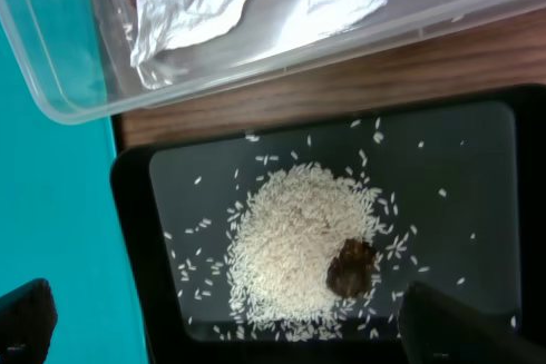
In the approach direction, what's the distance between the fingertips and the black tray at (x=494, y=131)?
About 14.4 centimetres
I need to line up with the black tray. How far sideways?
16.8 centimetres right
